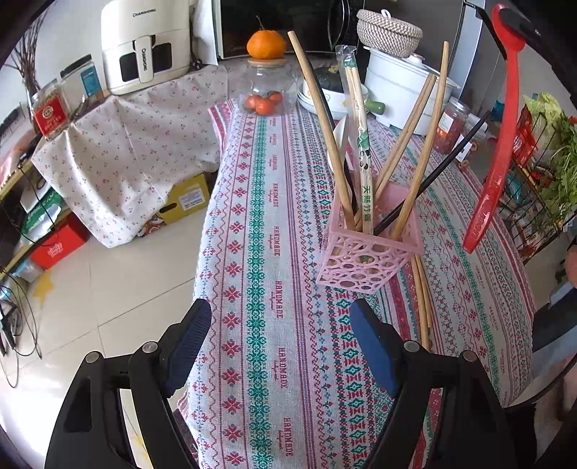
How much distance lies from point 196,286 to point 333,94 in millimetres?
425

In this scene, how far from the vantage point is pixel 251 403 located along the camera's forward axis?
0.163 m

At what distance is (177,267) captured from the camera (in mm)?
578

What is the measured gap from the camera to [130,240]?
1.846ft

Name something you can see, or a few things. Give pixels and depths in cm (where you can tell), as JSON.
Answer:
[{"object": "pink lattice basket", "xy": [368, 258], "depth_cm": 17.9}, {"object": "patterned tablecloth", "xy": [260, 253], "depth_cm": 25.1}, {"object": "glass jar", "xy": [267, 87]}]

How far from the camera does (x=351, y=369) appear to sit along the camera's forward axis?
0.186 meters

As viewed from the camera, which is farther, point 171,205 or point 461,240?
point 171,205

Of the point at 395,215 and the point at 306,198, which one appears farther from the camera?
the point at 306,198

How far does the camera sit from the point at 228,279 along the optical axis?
9.14 inches

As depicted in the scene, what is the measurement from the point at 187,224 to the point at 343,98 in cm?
56.1

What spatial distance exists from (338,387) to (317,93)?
0.242m

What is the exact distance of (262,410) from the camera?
16.0 cm

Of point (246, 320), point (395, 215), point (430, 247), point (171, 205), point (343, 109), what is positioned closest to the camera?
point (395, 215)

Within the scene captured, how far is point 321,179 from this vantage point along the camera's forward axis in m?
0.321

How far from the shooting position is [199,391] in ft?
0.535

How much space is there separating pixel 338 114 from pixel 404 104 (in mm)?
164

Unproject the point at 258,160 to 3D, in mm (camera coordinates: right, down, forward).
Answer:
(-38, -134, 337)

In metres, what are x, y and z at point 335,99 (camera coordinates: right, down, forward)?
(0.110, -0.295, 0.373)
